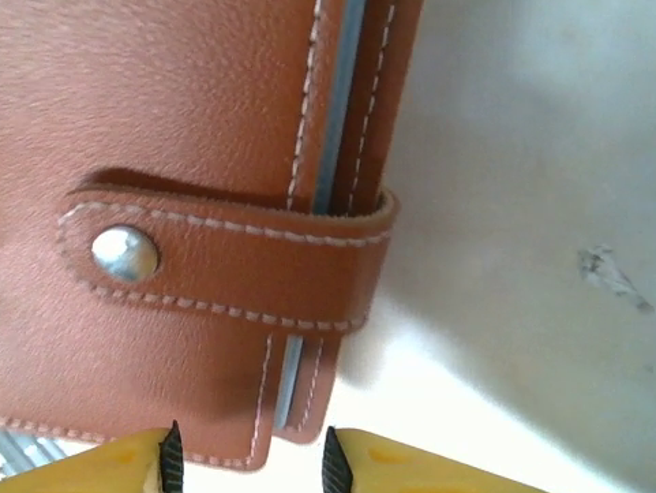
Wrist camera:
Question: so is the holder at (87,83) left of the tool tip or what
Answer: Yes

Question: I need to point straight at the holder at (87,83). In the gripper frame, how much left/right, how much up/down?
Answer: Left 23 mm / up 61 mm

